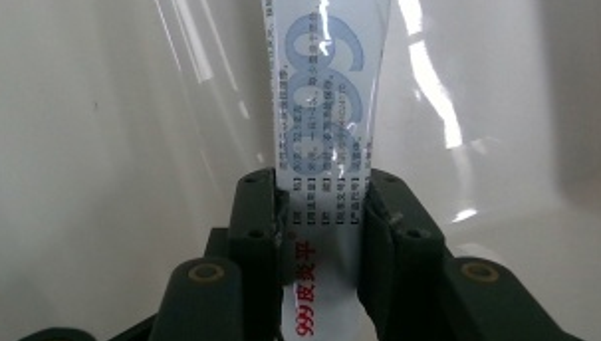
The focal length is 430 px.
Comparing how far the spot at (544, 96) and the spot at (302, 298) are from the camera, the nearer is the spot at (302, 298).
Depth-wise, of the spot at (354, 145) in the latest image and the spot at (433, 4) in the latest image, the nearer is the spot at (354, 145) in the latest image.
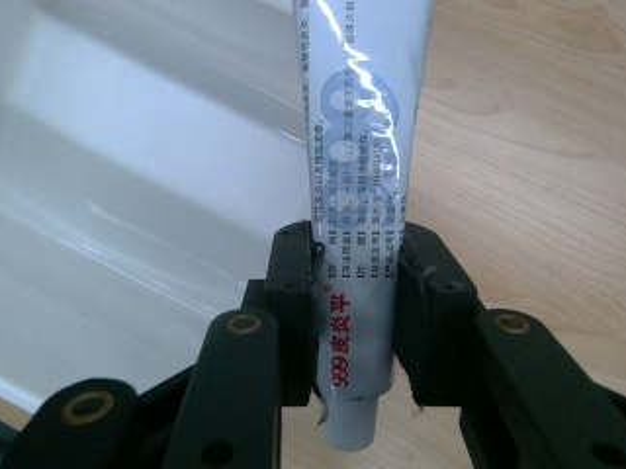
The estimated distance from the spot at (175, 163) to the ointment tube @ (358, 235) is 21.8 cm.
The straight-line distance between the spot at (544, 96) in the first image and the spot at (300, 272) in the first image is 12.3 cm.
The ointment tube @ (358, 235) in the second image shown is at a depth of 8.8 cm.
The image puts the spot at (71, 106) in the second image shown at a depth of 27.8 cm.
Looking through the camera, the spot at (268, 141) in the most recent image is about 27.1 cm away.
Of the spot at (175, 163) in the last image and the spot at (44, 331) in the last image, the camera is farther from the spot at (175, 163) in the last image.
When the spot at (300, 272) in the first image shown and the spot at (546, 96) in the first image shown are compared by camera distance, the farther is the spot at (546, 96) in the first image shown.
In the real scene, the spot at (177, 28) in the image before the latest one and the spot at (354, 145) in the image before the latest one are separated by 10.3 cm, point to point.
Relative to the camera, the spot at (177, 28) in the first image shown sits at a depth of 15.8 cm.
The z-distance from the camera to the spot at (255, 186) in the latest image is 27.4 cm.
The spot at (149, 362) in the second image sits 26.1 cm from the camera.
